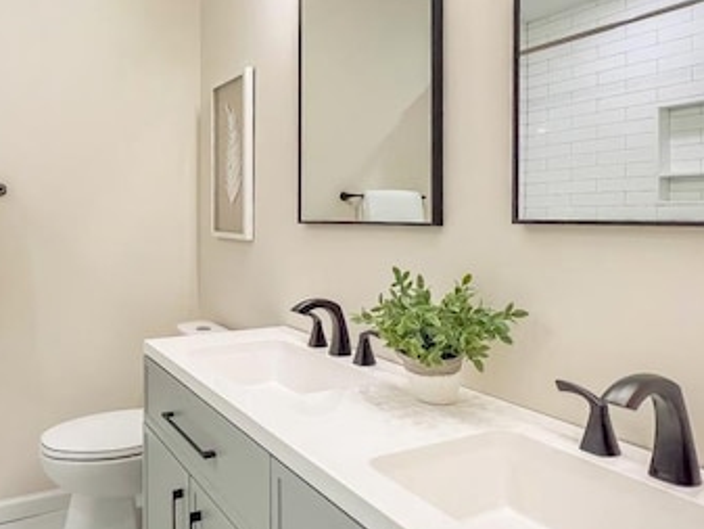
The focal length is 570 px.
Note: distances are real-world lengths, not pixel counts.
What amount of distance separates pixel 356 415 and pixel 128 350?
1.58 metres

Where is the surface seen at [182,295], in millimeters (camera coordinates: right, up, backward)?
(-765, -140, -2460)

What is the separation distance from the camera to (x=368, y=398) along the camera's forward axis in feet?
3.91

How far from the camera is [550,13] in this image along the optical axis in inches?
43.8

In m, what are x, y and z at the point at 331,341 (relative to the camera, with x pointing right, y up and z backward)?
(-0.07, -0.21, -1.60)

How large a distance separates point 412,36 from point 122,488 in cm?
161

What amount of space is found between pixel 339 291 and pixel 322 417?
0.64 meters

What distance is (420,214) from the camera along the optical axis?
1.37 metres

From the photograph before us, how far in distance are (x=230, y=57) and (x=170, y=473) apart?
1.56 metres

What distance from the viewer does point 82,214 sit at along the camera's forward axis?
7.09ft

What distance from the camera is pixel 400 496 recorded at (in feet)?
2.55

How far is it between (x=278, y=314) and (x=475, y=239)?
86cm

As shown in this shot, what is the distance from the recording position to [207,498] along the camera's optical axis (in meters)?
1.19

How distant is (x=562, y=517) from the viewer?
99 cm

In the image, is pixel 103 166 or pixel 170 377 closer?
pixel 170 377

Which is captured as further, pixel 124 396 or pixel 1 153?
pixel 124 396

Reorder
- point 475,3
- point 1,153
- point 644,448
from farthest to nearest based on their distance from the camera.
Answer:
point 1,153 > point 475,3 > point 644,448

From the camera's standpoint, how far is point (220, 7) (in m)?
2.23

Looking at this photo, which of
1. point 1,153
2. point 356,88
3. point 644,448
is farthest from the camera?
point 1,153

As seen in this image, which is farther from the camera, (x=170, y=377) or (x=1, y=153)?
(x=1, y=153)

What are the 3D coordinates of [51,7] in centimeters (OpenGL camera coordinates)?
(-120, 103, -201)

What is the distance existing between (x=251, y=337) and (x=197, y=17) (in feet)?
5.12

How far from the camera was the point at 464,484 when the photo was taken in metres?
1.00
